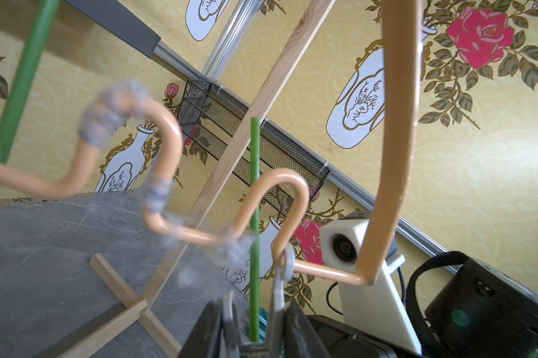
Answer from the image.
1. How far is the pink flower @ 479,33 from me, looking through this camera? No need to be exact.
around 508mm
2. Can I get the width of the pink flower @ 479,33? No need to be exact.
around 125mm
